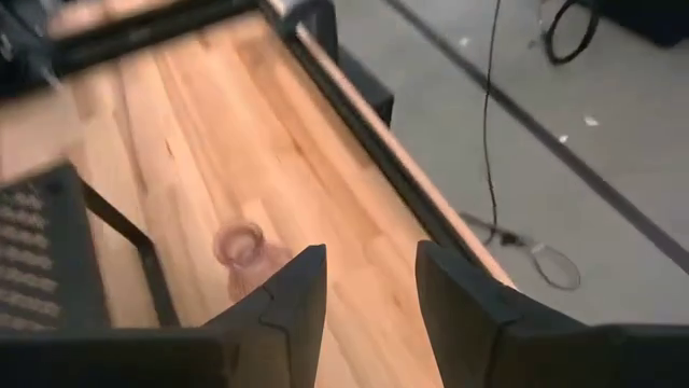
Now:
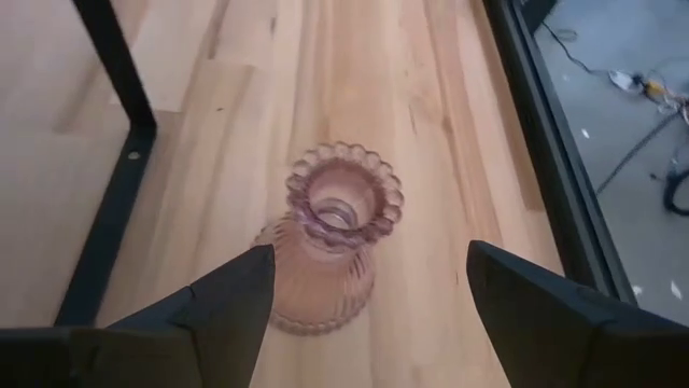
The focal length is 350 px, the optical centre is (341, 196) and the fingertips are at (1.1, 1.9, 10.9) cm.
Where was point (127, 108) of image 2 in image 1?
[127, 237]
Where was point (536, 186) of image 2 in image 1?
[363, 151]
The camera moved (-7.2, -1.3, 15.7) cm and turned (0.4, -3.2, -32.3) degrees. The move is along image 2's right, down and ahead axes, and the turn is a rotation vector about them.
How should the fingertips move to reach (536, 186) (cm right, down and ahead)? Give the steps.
In image 1: (363, 151)
Lens distortion: small
Without the rotation = (363, 151) rotated by (-0.4, 3.2, 32.3) degrees = (402, 177)
Parallax in x = 402 - 536 = -134 px
Pixels from centre = 402 - 341 = 61 px
Depth = (focal length × move right - pixels from centre × move ahead) / parallax = (350 × (-7.2) - 61 × 15.7) / (-134) = (-2520 - 957.7) / (-134) = -3477.7 / (-134) = 26.0 cm
Right of the camera = (x - centre x) × depth / focal length = (536 - 341) × 26.0 / 350 = 14.5 cm
Down from the camera = (y - centre y) × depth / focal length = (186 - 196) × 26.0 / 350 = -0.7 cm
Offset = (right, down, depth) - fingertips = (14.5, -0.7, 26.0) - (1.1, 1.9, 10.9) = (13.4, -2.6, 15.1) cm
If I closed now, would that point be between the fingertips? no
